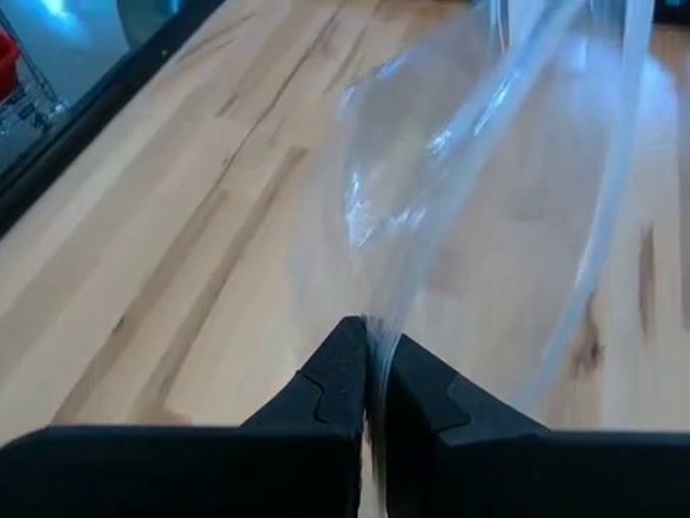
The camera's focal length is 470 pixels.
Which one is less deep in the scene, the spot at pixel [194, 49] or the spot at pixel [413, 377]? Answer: the spot at pixel [413, 377]
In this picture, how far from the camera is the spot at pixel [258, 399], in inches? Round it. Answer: 11 inches
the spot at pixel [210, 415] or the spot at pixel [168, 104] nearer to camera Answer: the spot at pixel [210, 415]
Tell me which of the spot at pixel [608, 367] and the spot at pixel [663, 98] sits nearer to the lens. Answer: the spot at pixel [608, 367]
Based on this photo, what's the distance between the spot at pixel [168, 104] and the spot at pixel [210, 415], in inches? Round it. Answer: 13 inches
